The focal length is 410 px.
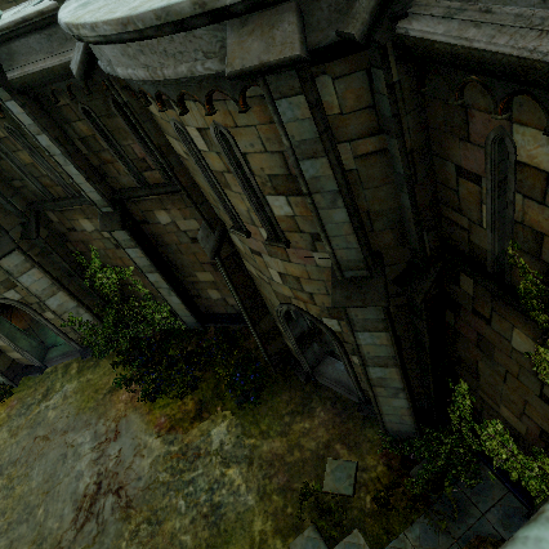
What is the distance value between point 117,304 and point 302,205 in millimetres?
11906

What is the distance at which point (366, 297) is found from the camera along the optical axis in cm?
711

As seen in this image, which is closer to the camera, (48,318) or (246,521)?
(246,521)

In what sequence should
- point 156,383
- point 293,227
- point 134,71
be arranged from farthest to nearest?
point 156,383 → point 293,227 → point 134,71

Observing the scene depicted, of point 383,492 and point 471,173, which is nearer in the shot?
point 471,173

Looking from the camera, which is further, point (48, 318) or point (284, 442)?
point (48, 318)

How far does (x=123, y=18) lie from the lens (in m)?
4.69

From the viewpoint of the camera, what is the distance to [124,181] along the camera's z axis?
11.7 metres

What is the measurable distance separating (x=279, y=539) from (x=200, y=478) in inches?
111

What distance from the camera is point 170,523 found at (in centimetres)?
1167

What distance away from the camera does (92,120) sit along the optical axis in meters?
10.2

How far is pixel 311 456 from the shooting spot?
11.5 metres

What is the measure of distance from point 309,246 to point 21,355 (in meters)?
14.6

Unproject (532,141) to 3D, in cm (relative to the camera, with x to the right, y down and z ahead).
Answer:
(255, -131, 379)

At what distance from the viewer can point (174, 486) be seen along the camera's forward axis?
1227 cm

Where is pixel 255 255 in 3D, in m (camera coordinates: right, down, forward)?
(-0.36, -0.43, 8.94)

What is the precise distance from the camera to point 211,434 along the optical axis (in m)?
12.8

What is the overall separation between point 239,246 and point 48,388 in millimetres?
11913

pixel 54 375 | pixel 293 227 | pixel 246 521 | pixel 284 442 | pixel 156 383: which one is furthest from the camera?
pixel 54 375

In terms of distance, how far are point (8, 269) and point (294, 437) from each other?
10.4 metres

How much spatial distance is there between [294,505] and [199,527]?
8.58ft

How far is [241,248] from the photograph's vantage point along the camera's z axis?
9.49m

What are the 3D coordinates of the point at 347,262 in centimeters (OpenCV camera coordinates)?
(126, -22, 691)
